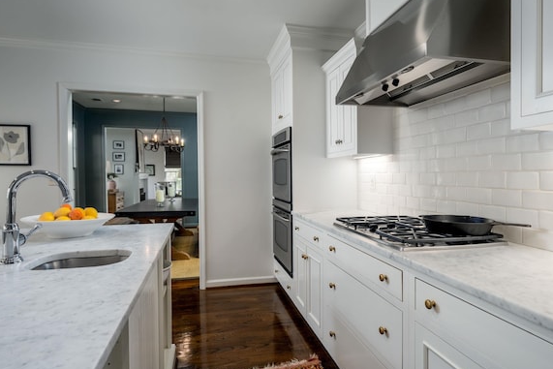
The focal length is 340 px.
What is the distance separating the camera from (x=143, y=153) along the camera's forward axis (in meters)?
9.83

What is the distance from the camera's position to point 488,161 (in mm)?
1669

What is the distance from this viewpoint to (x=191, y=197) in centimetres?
743

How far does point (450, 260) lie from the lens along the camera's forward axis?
1.22m

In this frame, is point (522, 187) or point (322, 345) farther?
point (322, 345)

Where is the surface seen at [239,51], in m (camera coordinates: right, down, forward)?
(-0.38, -1.37, 3.58)

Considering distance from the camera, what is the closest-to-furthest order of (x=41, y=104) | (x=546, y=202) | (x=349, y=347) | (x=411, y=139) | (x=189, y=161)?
(x=546, y=202)
(x=349, y=347)
(x=411, y=139)
(x=41, y=104)
(x=189, y=161)

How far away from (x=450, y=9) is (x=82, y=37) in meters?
3.24

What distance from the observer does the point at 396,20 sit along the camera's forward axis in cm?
178

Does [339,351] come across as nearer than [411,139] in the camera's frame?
Yes

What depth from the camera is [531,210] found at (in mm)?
1455

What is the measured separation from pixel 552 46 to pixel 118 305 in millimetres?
1436

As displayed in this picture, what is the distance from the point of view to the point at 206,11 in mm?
2759

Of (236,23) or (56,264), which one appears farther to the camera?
(236,23)

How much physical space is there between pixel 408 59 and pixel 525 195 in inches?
31.0

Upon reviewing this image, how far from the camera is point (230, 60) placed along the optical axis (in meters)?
3.74

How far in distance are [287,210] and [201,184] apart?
1.05 meters

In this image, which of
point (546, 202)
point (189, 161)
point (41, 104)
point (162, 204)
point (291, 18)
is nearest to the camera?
point (546, 202)

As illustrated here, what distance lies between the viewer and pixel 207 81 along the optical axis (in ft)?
12.2

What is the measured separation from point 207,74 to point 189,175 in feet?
13.4

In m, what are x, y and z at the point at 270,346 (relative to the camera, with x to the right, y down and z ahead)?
(-0.04, 1.12, 2.38)

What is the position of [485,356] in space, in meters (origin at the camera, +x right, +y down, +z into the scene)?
(0.57, 0.47, 0.92)

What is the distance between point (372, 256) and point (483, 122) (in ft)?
2.91
